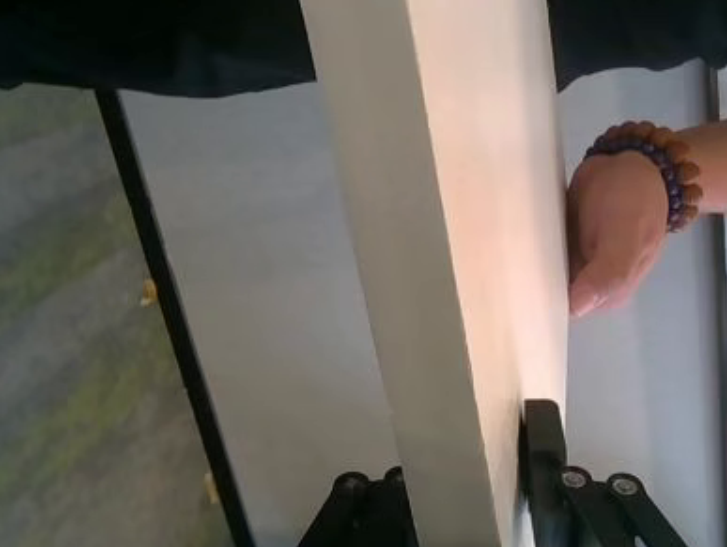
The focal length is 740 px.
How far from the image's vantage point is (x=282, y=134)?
3.731 feet

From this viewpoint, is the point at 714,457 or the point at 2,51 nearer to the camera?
the point at 2,51

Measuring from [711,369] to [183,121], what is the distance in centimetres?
93.3

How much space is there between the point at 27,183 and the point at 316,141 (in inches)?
15.75

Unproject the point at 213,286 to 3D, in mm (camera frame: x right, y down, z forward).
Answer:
(-250, 21, 1277)

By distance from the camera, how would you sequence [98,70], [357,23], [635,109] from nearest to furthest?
1. [357,23]
2. [98,70]
3. [635,109]

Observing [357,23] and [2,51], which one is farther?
[2,51]

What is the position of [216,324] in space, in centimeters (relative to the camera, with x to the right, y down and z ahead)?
(-24.9, 8.5, 130.7)

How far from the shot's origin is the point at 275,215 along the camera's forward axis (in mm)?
1194

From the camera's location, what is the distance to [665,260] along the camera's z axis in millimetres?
1125

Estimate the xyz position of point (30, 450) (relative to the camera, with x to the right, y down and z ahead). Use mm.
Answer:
(-435, 231, 1028)

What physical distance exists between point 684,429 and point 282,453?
0.71 m

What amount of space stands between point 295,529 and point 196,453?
0.810 feet

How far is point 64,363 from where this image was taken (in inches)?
42.80

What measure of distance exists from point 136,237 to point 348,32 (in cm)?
118.9

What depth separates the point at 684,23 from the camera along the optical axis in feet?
1.83

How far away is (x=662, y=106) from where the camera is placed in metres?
1.04

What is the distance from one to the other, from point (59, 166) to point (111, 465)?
0.45m

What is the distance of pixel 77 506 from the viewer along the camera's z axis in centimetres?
110.5

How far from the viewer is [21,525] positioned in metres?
1.01

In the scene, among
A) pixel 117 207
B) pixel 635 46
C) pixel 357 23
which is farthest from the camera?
pixel 117 207

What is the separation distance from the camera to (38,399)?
103.9cm

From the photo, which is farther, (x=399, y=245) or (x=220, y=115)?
(x=220, y=115)
